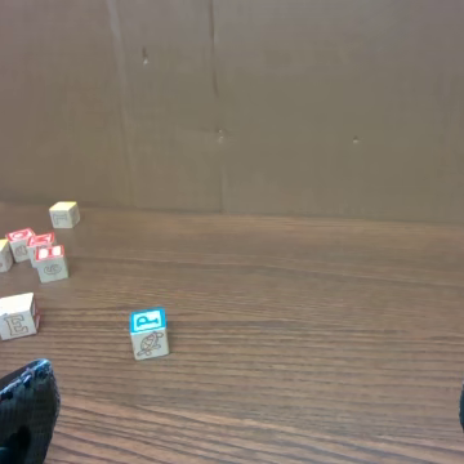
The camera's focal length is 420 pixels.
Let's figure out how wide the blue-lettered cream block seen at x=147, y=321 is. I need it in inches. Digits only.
1.1
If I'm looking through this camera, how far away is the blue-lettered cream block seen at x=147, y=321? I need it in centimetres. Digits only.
36.5
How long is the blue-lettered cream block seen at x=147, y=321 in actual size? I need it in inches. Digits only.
1.6
